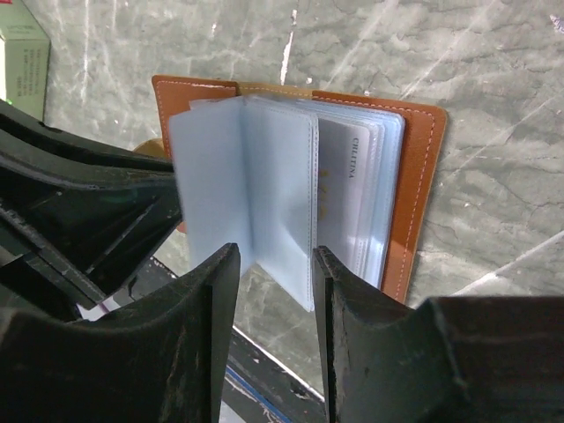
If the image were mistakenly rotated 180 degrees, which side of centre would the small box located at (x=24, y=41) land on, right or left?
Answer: right
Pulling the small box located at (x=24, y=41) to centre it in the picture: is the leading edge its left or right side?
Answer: right
